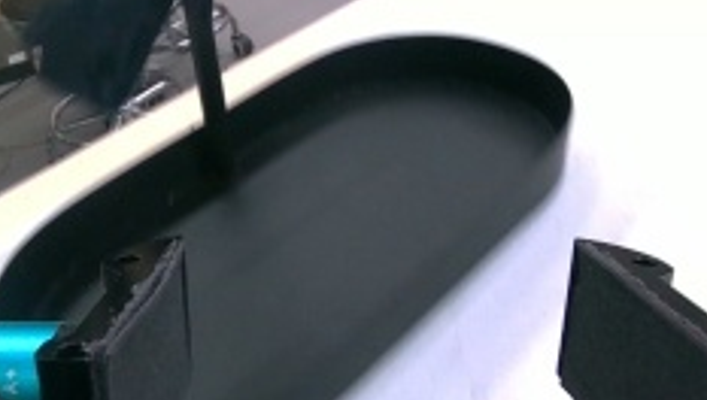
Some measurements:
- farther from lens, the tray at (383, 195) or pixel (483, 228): tray at (383, 195)
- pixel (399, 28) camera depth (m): 0.476
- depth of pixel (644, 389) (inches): 3.3
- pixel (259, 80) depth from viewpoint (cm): 47.4
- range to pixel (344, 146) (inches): 14.3
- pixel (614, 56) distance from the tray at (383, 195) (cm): 18.7
